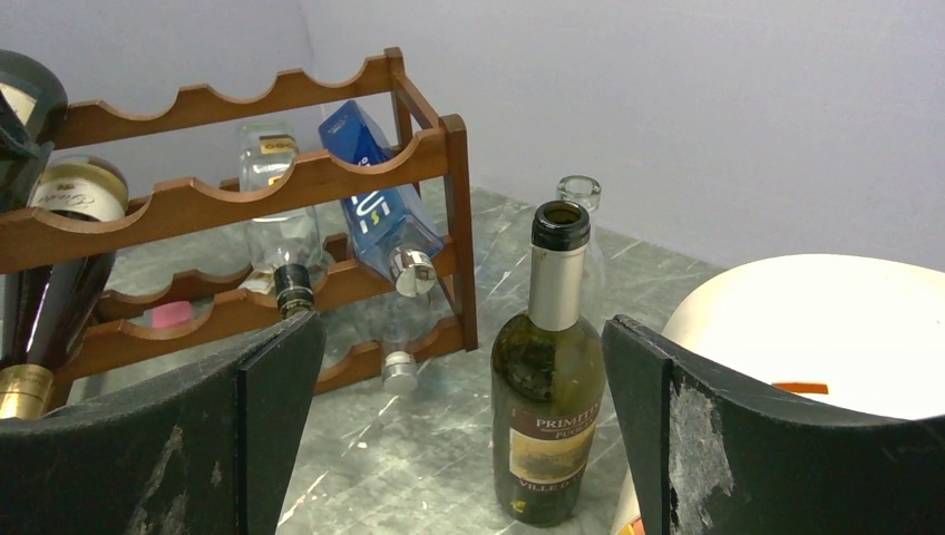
[request] Tell me how far into the scene the wine rack seen at <47, 239> sits, measured from the camera. [mm] Format: JSON
[reply] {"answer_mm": 319}
[request] how far left or right do the fingers have to go to be in line with the label seen at <549, 440>
[mm] Format: JSON Positive means right.
[reply] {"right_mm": 49}
[request] Please report the left/right offset of the wine bottle seen at <549, 378> from the gripper. [mm] Format: JSON Use signs: + is right.
[reply] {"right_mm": 46}
